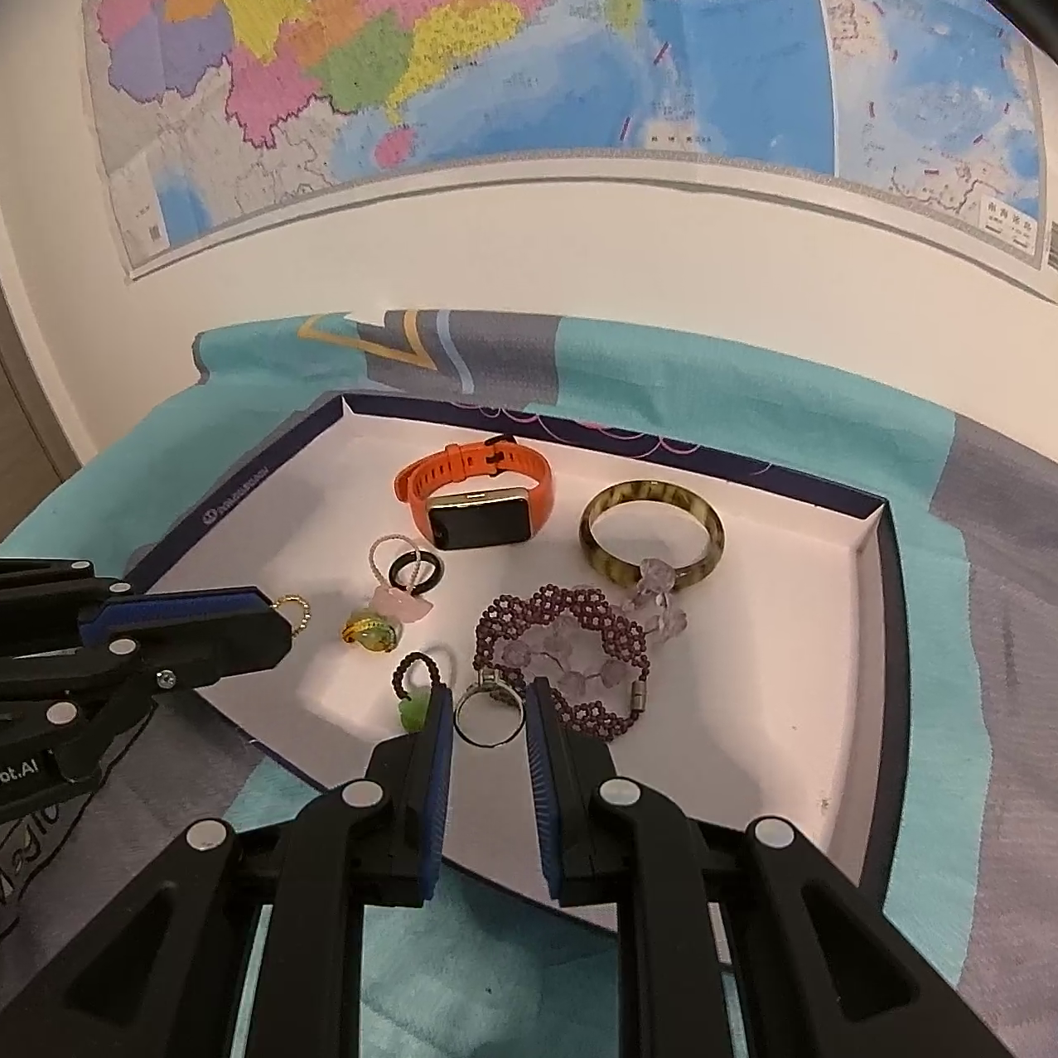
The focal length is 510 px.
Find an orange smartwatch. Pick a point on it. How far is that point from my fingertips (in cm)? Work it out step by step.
Where the fingertips would meet: pixel (490, 712), depth ≈ 12.9 cm
Orange smartwatch: pixel (485, 518), depth ≈ 20.6 cm
Forward = object depth − fingertip depth = 20.6 − 12.9 = 7.7 cm
Right of the fingertips ≈ -0.2 cm
Down from the fingertips ≈ -5.9 cm
Distance = √(forward² + right² + down²) = √(7.7² + (-0.2)² + (-5.9)²) = 9.7 cm
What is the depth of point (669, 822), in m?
0.069
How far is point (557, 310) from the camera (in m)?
0.299
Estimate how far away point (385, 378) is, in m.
0.383
